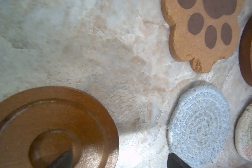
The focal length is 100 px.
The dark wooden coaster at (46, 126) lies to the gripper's left.
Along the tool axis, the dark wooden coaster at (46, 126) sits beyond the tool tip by 0.006 meters.
